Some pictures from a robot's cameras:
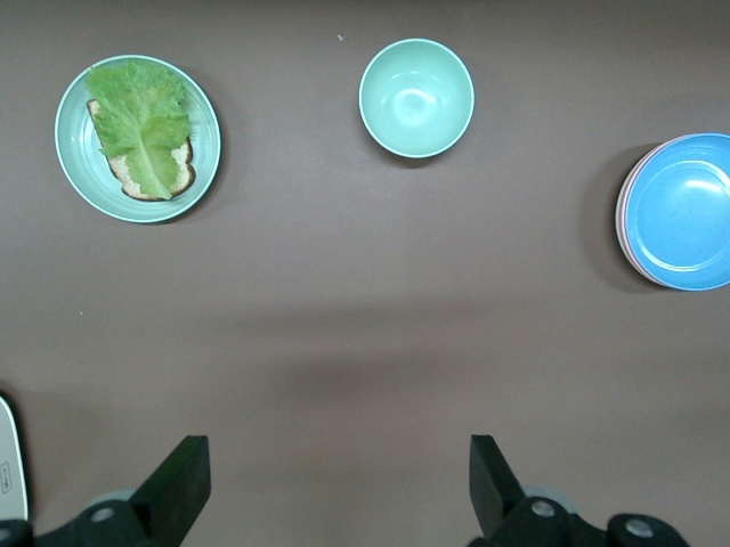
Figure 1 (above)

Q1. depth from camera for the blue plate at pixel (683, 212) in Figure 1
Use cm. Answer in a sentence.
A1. The camera is separated from the blue plate at pixel (683, 212) in Figure 1 by 57.9 centimeters.

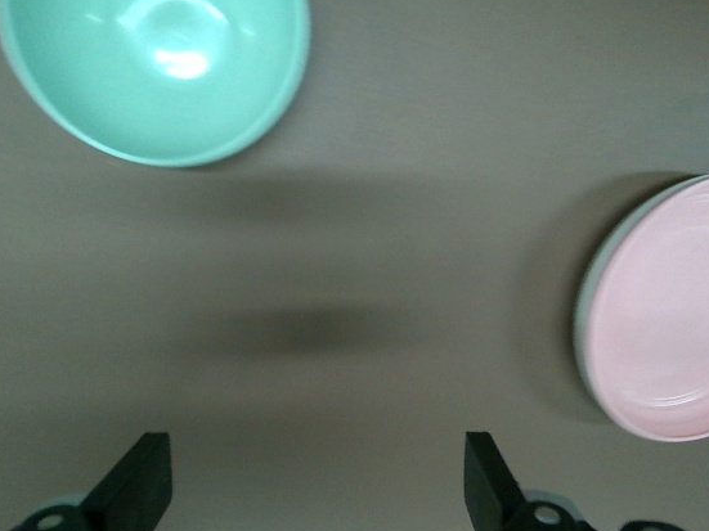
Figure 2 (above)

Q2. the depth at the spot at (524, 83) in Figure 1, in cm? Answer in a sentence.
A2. The range from the camera to the spot at (524, 83) in Figure 1 is 56.4 centimeters.

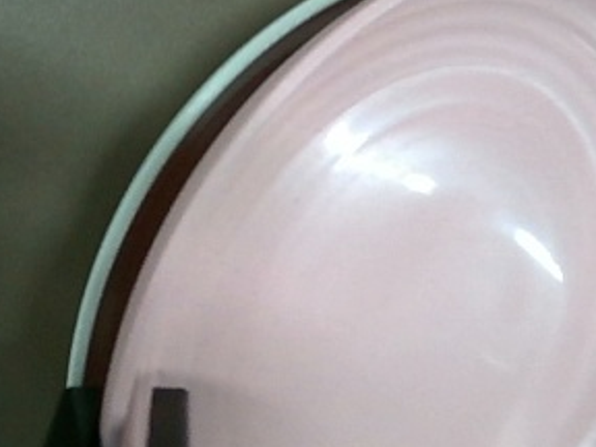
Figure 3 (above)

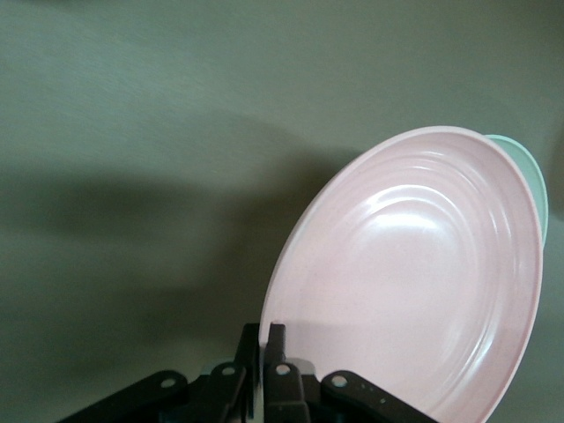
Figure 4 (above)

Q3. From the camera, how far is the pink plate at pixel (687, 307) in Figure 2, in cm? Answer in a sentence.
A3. Measured from the camera, the pink plate at pixel (687, 307) in Figure 2 is 36.8 centimeters away.

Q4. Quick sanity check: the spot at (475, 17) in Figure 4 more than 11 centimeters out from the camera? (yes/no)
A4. Yes

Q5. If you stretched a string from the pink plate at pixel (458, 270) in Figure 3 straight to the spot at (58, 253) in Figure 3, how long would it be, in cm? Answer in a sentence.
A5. The segment joining the pink plate at pixel (458, 270) in Figure 3 and the spot at (58, 253) in Figure 3 has a length of 9.6 centimeters.

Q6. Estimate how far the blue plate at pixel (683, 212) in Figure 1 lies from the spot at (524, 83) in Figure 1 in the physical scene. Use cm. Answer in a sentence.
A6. The blue plate at pixel (683, 212) in Figure 1 lies at a distance from the spot at (524, 83) in Figure 1 of about 27.2 centimeters.

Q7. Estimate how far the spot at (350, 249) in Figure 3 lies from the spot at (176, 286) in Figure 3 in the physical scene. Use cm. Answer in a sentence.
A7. The segment joining the spot at (176, 286) in Figure 3 and the spot at (350, 249) in Figure 3 has a length of 4.5 centimeters.

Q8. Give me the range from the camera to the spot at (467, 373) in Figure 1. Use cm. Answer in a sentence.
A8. The image puts the spot at (467, 373) in Figure 1 at a depth of 61.1 centimeters.

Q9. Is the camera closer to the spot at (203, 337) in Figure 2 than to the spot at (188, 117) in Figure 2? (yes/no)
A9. No

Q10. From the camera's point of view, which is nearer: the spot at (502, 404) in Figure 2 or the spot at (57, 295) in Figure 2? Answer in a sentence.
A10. Looking at the spot at (502, 404) in Figure 2 and the spot at (57, 295) in Figure 2, the camera sits closer to the spot at (57, 295) in Figure 2.

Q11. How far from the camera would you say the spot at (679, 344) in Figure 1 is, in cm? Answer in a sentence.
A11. Measured from the camera, the spot at (679, 344) in Figure 1 is 61.4 centimeters away.

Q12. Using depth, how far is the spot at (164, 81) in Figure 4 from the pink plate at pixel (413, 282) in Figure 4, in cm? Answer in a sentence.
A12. A straight line from the spot at (164, 81) in Figure 4 to the pink plate at pixel (413, 282) in Figure 4 would be 18.1 centimeters long.

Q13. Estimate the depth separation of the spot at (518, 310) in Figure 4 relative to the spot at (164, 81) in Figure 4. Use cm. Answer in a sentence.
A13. The depth gap between the spot at (164, 81) in Figure 4 and the farther spot at (518, 310) in Figure 4 is 3.4 centimeters.

